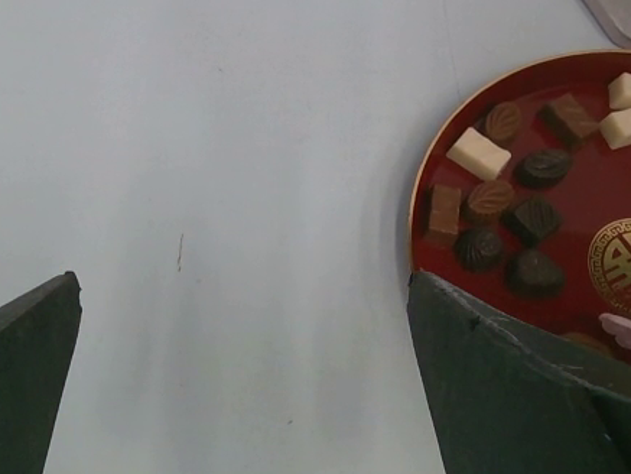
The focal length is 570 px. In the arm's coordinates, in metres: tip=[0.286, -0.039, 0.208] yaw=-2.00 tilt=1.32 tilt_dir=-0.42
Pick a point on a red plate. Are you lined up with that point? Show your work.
Red plate: pixel (630, 203)
Spot straight below the gripper: (263, 396)
Error right in the image ≈ 0.240 m
Error up in the image ≈ 0.117 m
Image right, in the arm's axes = (cos(yaw), sin(yaw)) = (cos(-2.00), sin(-2.00)) = (-0.416, -0.909)
Image up, in the arm's axes = (-sin(yaw), cos(yaw)) = (0.909, -0.416)
Move = error right * image right + error up * image up = 0.240 * (-0.416, -0.909) + 0.117 * (0.909, -0.416) = (0.007, -0.267) m
Goal = tip + move = (0.286, -0.039) + (0.007, -0.267) = (0.293, -0.306) m
Distance to move = sqrt(0.007^2 + (-0.267)^2) = 0.267 m
Lined up (within 0.02 m)? 0.267 >= 0.02, so no
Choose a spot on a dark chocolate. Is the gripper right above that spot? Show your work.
Dark chocolate: pixel (540, 169)
Spot straight below the gripper: (263, 396)
Error right in the image ≈ 0.181 m
Error up in the image ≈ 0.135 m
Image right, in the arm's axes = (cos(yaw), sin(yaw)) = (cos(-2.00), sin(-2.00)) = (-0.416, -0.909)
Image up, in the arm's axes = (-sin(yaw), cos(yaw)) = (0.909, -0.416)
Move = error right * image right + error up * image up = 0.181 * (-0.416, -0.909) + 0.135 * (0.909, -0.416) = (0.047, -0.221) m
Goal = tip + move = (0.286, -0.039) + (0.047, -0.221) = (0.333, -0.260) m
Distance to move = sqrt(0.047^2 + (-0.221)^2) = 0.226 m
Lined up (within 0.02 m)? 0.226 >= 0.02, so no
